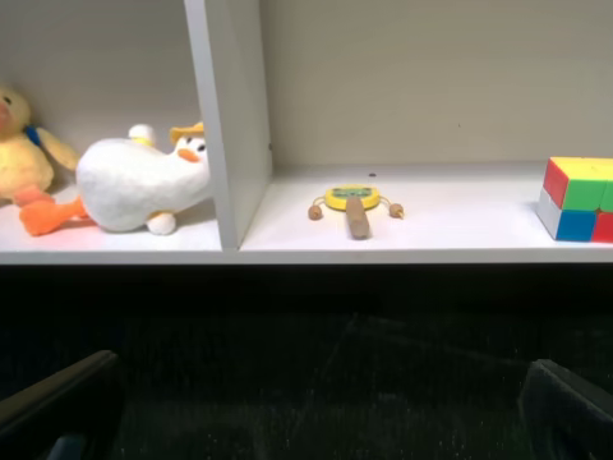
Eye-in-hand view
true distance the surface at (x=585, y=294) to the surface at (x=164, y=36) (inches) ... 18.2
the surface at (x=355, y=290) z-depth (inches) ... 16.1
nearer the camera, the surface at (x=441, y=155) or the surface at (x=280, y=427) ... surface at (x=280, y=427)
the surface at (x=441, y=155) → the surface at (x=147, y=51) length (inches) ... 12.4
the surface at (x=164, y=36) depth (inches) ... 15.9
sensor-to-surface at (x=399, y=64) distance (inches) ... 16.2
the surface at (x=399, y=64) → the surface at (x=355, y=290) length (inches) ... 9.0
